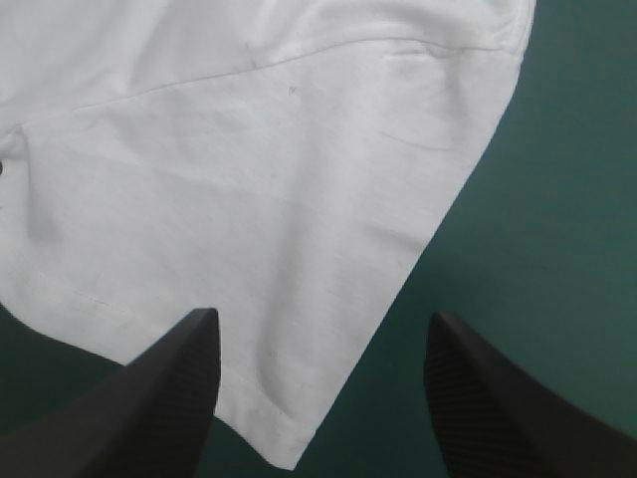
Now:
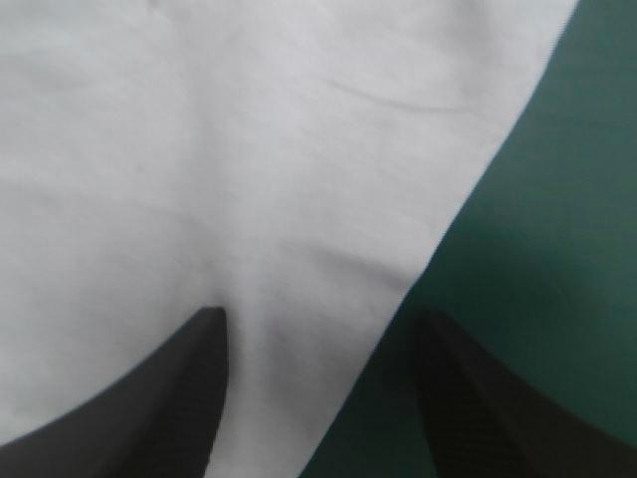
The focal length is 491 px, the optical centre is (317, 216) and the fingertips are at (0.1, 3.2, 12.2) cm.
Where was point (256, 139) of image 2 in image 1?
[340, 162]
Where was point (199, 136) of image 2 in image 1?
[309, 159]
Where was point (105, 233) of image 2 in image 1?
[247, 213]
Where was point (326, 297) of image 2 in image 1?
[374, 255]
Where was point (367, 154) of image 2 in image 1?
[401, 173]
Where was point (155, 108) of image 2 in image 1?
[286, 143]
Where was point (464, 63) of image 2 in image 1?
[453, 126]
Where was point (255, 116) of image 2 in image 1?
[341, 150]
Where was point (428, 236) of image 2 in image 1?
[433, 220]
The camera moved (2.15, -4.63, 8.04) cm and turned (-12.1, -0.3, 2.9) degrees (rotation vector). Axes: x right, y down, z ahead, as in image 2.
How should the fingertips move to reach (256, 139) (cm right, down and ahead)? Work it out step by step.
Same point in image 1: (340, 162)
Lens distortion: small
Without the rotation = (340, 162) rotated by (12.1, 0.3, -2.9) degrees = (338, 52)
Disparity in y = 52 - 139 = -87 px
Pixels from centre = 52 - 216 = -164 px
Depth = (focal length · move down - pixels from centre · move ahead) / disparity = (491 · (-4.63) - (-164) · 8.04) / (-87) = (-2273.33 - (-1318.56)) / (-87) = -954.77 / (-87) = 11.0 cm
Right of the camera = (x - centre x) · depth / focal length = (256 - 317) · 11.0 / 491 = -1.4 cm
Down from the camera = (y - centre y) · depth / focal length = (139 - 216) · 11.0 / 491 = -1.7 cm
From the fingertips = (right, down, depth) - fingertips = (-1.4, -1.7, 11.0) - (0.1, 3.2, 12.2) = (-1.5, -4.9, -1.2) cm
If I closed now, would that point be between the fingertips? no
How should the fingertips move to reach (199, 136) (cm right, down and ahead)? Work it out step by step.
Same point in image 1: (309, 159)
Lens distortion: small
Without the rotation = (309, 159) rotated by (12.1, 0.3, -2.9) degrees = (306, 50)
Disparity in x = 306 - 199 = 107 px
Pixels from centre = 306 - 317 = -11 px
Depth = (focal length · move right - pixels from centre · move ahead) / disparity = (491 · 2.15 - (-11) · 8.04) / 107 = (1055.65 - (-88.44)) / 107 = 1144.09 / 107 = 10.7 cm
Right of the camera = (x - centre x) · depth / focal length = (199 - 317) · 10.7 / 491 = -2.6 cm
Down from the camera = (y - centre y) · depth / focal length = (136 - 216) · 10.7 / 491 = -1.7 cm
From the fingertips = (right, down, depth) - fingertips = (-2.6, -1.7, 10.7) - (0.1, 3.2, 12.2) = (-2.7, -4.9, -1.5) cm
If I closed now, would that point be between the fingertips? no
